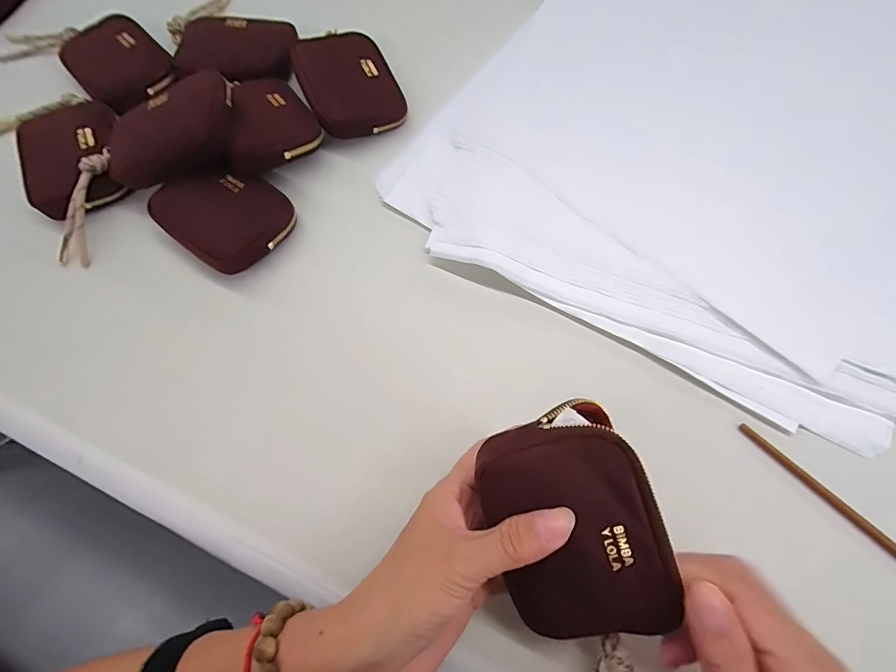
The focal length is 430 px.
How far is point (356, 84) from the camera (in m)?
0.38
